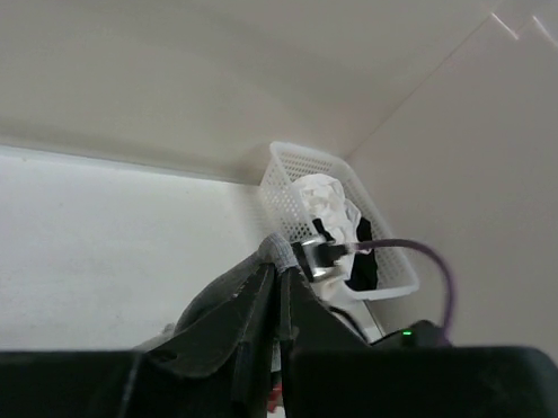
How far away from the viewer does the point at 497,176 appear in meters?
0.779

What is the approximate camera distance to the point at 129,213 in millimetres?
669

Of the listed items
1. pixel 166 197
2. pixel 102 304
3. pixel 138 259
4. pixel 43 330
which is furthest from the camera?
pixel 166 197

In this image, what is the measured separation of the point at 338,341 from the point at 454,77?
2.891 ft

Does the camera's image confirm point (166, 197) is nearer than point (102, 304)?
No

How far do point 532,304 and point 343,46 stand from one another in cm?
53.4

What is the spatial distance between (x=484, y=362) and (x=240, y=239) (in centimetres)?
75.7

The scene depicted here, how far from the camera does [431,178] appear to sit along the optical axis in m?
0.874

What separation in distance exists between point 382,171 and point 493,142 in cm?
24.0

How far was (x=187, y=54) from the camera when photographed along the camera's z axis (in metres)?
0.616

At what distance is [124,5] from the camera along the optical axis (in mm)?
524

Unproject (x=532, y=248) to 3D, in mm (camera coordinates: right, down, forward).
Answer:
(430, 67, 725)

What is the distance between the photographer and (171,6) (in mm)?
547

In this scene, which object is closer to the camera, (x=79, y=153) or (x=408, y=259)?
(x=79, y=153)

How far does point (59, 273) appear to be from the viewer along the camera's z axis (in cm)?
54.3

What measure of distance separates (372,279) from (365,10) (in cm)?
49.1

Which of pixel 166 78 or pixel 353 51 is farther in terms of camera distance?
pixel 353 51

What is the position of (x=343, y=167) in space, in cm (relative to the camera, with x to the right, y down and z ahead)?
(14.7, -9.4, 100.5)

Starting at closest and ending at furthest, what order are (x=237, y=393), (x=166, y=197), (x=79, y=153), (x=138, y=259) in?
(x=237, y=393) → (x=138, y=259) → (x=79, y=153) → (x=166, y=197)

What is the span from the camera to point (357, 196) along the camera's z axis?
981 mm

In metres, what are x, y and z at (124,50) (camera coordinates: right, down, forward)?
(-0.197, -0.203, 0.572)

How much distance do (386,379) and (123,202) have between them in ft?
2.262

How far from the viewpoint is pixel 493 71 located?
2.614ft
